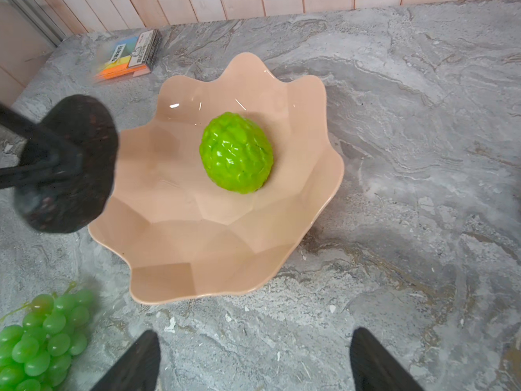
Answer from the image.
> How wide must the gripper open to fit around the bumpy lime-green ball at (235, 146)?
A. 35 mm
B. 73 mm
B.
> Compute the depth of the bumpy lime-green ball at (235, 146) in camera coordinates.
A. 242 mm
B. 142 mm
A.
